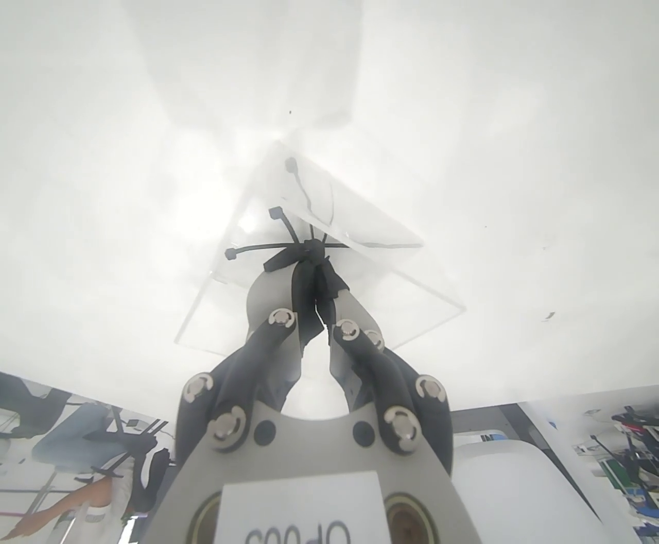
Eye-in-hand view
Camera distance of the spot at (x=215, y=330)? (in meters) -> Depth: 0.184 m.
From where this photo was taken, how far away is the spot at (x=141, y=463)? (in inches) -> I'd say 71.8 in.
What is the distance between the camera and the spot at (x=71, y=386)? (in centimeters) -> Roughly 25.6 cm from the viewpoint.
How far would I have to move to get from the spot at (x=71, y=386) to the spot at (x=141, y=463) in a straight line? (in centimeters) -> About 238.8 cm.
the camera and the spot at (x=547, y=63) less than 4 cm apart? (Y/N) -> N
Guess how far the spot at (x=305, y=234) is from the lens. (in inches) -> It's 4.7 in away.
